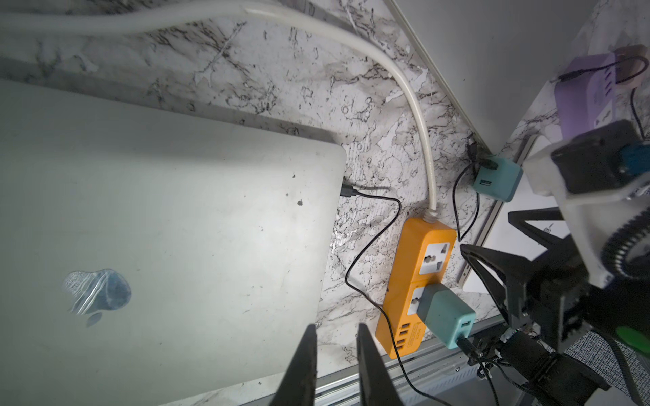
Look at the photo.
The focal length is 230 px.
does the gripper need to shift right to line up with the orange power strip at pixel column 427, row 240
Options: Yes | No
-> Yes
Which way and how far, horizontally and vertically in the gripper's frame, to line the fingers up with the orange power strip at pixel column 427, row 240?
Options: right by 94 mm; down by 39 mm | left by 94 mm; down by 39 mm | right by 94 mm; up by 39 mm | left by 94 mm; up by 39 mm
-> right by 94 mm; down by 39 mm
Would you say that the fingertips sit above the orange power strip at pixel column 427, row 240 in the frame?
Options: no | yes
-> no
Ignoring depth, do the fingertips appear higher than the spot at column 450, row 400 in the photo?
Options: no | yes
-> yes
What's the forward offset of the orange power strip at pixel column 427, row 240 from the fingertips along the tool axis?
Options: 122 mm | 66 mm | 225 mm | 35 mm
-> 122 mm
